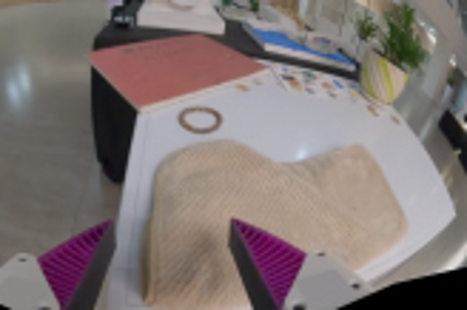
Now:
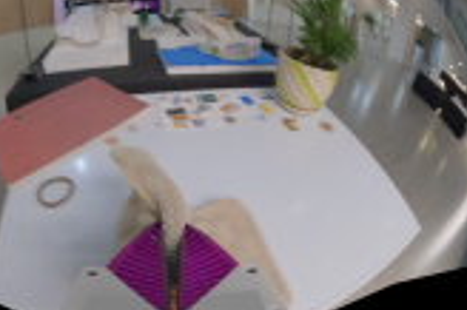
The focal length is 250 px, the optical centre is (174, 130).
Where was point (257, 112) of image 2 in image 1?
[348, 95]
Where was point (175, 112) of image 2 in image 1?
[288, 78]
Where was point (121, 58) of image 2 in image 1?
[216, 27]
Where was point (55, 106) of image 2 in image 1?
[171, 50]
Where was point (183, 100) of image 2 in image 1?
[291, 72]
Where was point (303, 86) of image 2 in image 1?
[385, 80]
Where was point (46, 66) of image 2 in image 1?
[140, 19]
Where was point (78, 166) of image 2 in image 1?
[217, 101]
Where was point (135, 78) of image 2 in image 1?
[235, 46]
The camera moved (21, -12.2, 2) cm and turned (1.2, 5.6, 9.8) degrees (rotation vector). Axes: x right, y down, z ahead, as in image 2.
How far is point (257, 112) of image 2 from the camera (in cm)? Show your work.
In image 1: (348, 95)
Lens distortion: too large to triangulate
Depth by eye ≈ 62.0 cm
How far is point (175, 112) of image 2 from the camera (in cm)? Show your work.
In image 1: (288, 78)
Lens distortion: too large to triangulate
Depth by eye ≈ 60.2 cm
